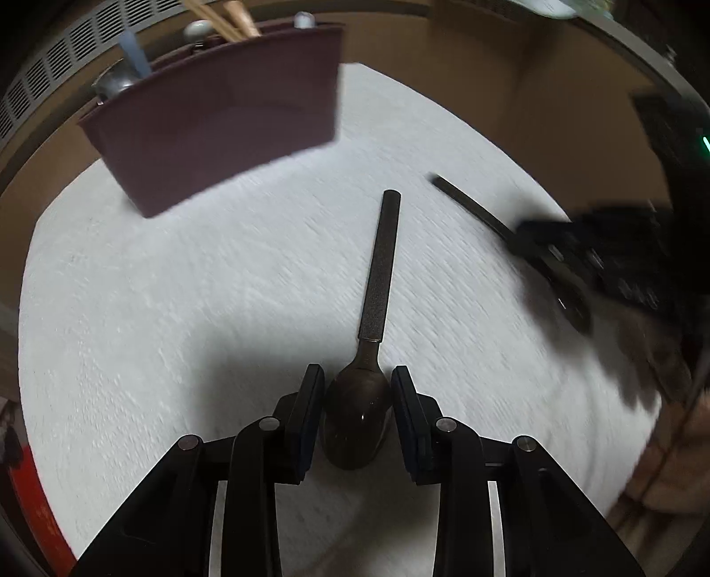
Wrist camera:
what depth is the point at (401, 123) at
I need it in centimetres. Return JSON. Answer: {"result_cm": 22.0}
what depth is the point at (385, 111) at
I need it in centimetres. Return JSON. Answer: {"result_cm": 22.9}
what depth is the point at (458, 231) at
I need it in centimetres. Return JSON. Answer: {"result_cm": 16.7}
